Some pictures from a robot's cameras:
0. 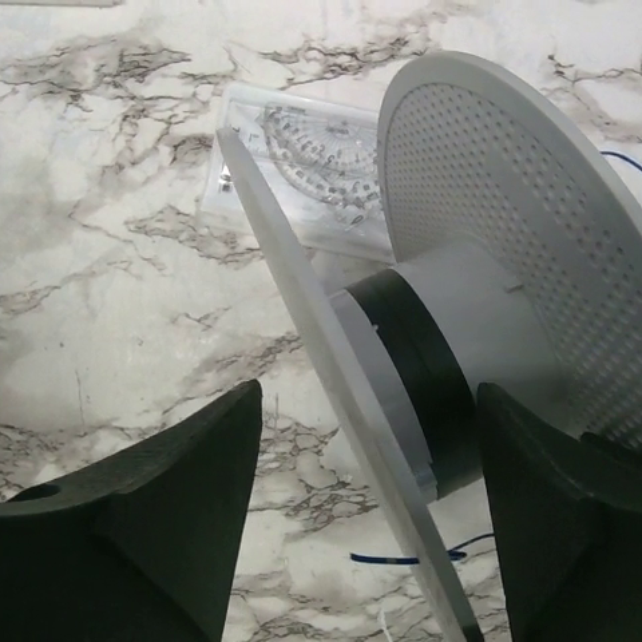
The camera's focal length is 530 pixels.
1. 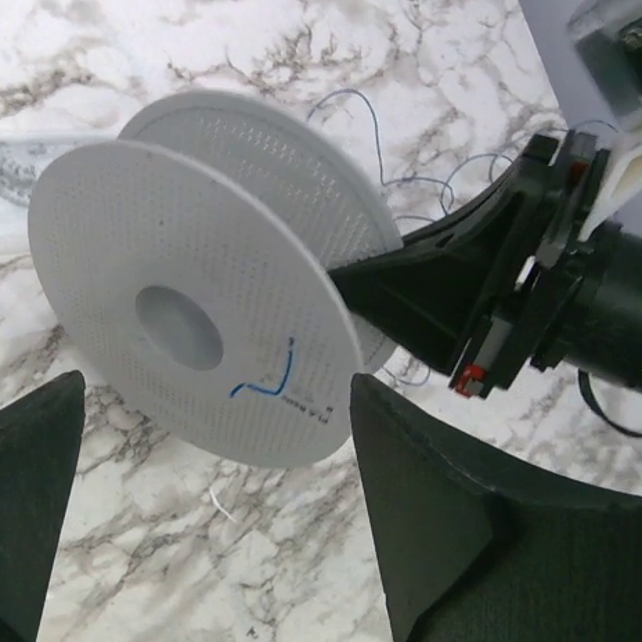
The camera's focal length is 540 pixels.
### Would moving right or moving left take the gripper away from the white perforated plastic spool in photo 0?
left

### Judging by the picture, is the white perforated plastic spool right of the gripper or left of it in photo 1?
left

